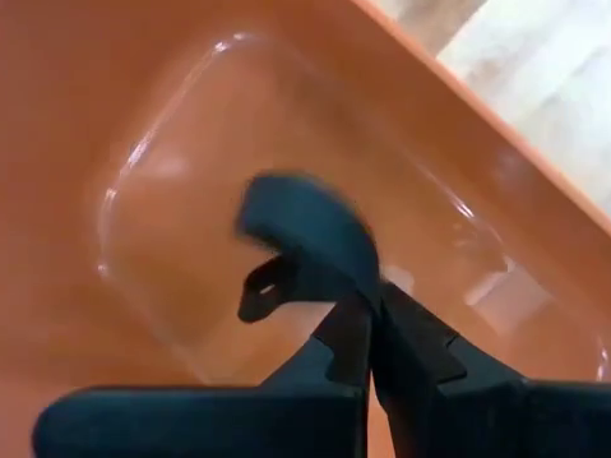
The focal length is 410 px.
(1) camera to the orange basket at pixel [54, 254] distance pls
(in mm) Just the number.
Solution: 192
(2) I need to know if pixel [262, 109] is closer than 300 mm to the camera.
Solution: Yes.
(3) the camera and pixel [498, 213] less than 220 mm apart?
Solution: Yes.
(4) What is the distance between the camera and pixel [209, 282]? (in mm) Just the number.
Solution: 203
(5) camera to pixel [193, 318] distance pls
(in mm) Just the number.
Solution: 208
